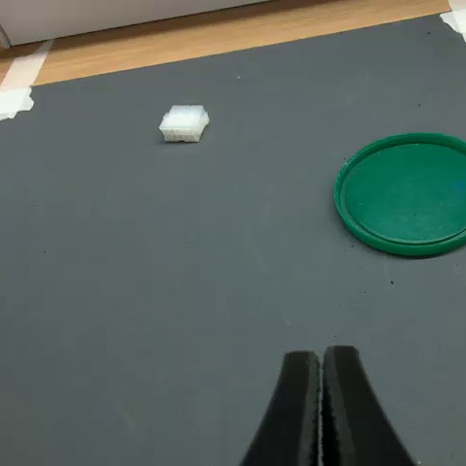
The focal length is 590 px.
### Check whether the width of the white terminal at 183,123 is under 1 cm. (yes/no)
no

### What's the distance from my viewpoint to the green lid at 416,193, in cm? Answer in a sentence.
The camera is separated from the green lid at 416,193 by 31.7 cm.

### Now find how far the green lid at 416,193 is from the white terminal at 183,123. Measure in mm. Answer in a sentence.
Taking depth into account, the white terminal at 183,123 and the green lid at 416,193 are 165 mm apart.

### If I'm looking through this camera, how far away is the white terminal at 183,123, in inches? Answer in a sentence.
From the viewpoint of this photo, the white terminal at 183,123 is 15.4 in away.

